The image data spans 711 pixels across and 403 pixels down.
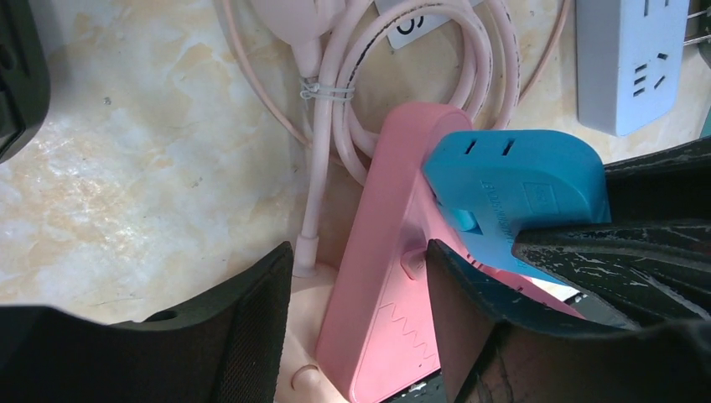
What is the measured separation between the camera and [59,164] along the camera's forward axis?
13.8 cm

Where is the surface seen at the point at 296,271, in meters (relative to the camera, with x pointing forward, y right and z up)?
(0.178, -0.032, -0.034)

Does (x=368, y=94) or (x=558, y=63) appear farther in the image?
(x=558, y=63)

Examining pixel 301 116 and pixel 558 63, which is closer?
pixel 301 116

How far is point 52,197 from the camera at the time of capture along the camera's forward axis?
0.141 metres

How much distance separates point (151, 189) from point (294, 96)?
0.073 m

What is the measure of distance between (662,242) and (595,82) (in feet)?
0.461

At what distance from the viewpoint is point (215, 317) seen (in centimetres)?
7.2

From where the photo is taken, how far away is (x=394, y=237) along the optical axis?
140mm

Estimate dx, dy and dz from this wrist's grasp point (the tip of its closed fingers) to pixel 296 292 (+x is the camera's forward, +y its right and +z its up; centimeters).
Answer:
(2.1, -3.1, -2.4)

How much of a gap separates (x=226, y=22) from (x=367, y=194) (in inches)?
3.41

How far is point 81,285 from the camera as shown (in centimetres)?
15.8

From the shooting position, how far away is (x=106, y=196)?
0.484ft

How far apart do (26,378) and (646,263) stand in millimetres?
120

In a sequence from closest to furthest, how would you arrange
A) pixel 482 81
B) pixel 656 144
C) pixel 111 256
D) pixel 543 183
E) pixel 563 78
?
pixel 543 183 < pixel 111 256 < pixel 482 81 < pixel 563 78 < pixel 656 144

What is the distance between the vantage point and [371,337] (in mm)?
148

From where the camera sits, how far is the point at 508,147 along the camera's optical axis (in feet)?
0.355

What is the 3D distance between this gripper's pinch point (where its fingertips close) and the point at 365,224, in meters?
0.010

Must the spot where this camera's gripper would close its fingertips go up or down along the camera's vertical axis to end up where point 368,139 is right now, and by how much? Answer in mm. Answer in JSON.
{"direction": "up", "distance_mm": 48}

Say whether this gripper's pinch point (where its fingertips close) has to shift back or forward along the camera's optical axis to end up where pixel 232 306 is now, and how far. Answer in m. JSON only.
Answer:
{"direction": "back", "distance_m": 0.069}

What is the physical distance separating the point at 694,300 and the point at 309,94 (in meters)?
0.139

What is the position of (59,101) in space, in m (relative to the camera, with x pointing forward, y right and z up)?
(0.130, -0.110, 0.036)

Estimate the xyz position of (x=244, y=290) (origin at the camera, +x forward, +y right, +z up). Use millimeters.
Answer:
(91, -30, -23)

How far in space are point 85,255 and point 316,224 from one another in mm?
100

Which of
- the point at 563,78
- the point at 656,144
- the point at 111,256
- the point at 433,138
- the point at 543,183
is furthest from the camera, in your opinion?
the point at 656,144

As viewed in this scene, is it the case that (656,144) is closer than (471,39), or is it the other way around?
(471,39)

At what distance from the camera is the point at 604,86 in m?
0.191
